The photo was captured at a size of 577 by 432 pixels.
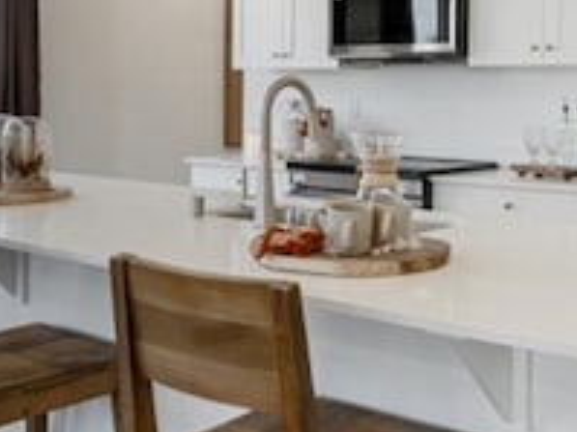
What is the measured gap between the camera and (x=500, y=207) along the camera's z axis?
390 cm

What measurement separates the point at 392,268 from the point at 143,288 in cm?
48

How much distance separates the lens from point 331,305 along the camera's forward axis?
1.57m

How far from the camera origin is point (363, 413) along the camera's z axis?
187 cm

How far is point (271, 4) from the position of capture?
4.96 meters

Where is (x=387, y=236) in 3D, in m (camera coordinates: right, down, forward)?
(0.19, 0.04, 1.87)

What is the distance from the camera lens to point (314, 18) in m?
4.78

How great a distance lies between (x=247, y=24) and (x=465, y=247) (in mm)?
3271

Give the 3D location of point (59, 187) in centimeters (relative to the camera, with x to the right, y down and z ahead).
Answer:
(-72, -10, 313)

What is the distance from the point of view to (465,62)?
428 centimetres

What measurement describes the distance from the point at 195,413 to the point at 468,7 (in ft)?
8.44

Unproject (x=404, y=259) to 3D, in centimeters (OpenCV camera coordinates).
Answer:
(22, 8, 179)

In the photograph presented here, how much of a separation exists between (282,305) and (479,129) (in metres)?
3.37

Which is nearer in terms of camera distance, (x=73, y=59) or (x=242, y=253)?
(x=242, y=253)

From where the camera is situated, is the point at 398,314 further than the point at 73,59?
No

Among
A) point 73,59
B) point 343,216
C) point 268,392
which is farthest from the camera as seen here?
point 73,59

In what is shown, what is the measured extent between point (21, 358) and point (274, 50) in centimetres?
302

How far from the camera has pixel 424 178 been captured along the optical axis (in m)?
3.97

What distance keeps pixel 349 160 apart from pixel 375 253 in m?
2.75

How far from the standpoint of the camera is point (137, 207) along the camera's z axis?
276 cm

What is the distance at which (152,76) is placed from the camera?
6.46 m

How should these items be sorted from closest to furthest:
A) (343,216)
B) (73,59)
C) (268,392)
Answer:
(268,392) < (343,216) < (73,59)

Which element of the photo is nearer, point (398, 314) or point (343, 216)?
point (398, 314)
